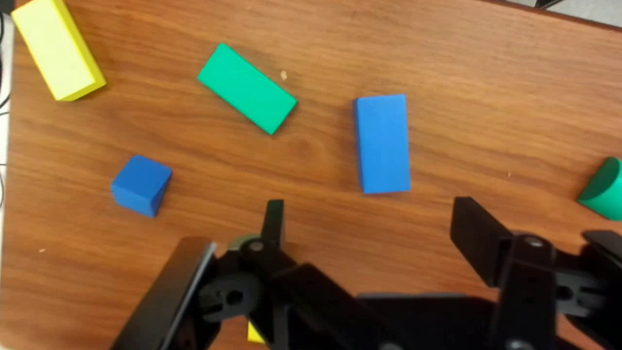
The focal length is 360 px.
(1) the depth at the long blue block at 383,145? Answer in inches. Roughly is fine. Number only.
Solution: 9
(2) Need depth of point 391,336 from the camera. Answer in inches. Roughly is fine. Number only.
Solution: 3
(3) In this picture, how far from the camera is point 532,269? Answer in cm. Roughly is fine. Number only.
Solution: 10
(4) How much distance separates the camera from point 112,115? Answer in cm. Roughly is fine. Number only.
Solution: 24
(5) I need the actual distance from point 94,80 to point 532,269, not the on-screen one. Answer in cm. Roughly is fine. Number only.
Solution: 25
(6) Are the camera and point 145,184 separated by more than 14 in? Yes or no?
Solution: no
